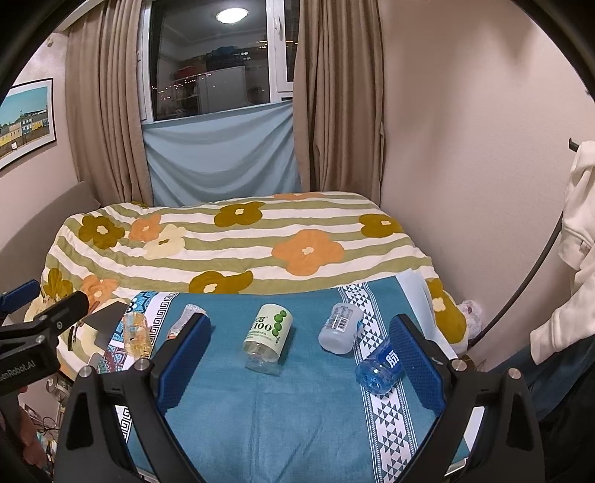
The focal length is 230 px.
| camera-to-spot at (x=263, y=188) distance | 158 cm |
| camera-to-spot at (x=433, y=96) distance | 71 cm |
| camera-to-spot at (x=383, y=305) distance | 45 cm |
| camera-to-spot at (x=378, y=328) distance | 40 cm |
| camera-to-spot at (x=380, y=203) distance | 145 cm |
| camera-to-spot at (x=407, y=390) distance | 29 cm |
